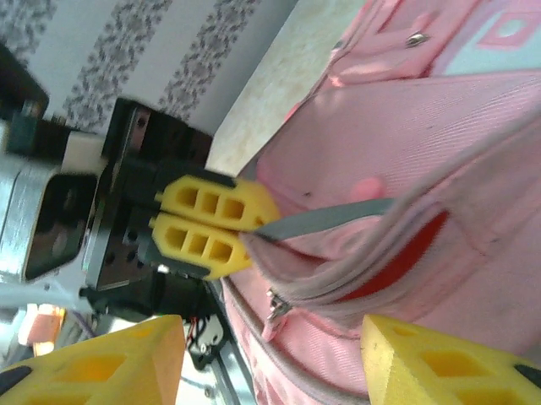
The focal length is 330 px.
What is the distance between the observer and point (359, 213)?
0.121m

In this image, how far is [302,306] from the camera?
11.7 cm

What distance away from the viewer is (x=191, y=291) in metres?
0.455

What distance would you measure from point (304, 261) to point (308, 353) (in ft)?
0.129

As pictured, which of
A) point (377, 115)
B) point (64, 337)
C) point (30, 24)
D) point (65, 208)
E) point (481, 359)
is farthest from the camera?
point (64, 337)

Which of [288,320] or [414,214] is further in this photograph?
[288,320]

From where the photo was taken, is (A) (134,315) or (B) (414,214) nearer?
(B) (414,214)

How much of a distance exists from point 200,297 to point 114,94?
1.314 ft

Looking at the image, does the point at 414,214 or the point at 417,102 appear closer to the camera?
the point at 414,214

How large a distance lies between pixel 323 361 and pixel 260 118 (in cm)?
46.0

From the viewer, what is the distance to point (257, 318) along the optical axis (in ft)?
0.571

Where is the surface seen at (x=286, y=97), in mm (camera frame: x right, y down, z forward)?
(25, -167, 510)

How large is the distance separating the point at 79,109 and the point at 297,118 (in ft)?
1.578

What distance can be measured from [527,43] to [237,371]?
1.262 ft

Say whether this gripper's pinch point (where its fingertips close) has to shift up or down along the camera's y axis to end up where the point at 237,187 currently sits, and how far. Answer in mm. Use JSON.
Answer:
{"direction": "up", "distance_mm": 44}

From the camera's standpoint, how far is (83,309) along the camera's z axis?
0.379m

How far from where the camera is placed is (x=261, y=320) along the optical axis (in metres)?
0.172

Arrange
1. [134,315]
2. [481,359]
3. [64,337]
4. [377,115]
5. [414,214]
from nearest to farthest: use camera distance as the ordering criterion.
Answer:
[481,359], [414,214], [377,115], [134,315], [64,337]

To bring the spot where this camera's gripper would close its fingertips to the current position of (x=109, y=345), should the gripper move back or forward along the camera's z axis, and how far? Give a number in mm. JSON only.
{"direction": "back", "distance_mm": 21}

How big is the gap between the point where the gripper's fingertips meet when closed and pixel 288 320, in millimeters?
60

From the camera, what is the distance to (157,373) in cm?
7.2

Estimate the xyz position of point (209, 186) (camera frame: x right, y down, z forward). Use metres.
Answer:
(-0.030, -0.009, 0.164)

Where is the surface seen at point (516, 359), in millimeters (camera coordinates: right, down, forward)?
(49, 31, 66)

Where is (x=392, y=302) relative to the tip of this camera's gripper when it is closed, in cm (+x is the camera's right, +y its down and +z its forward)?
(4.2, -0.1, 2.3)

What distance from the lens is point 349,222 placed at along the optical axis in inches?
4.84

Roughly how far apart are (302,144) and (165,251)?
0.132m

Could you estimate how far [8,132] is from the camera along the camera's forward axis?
4.33 inches
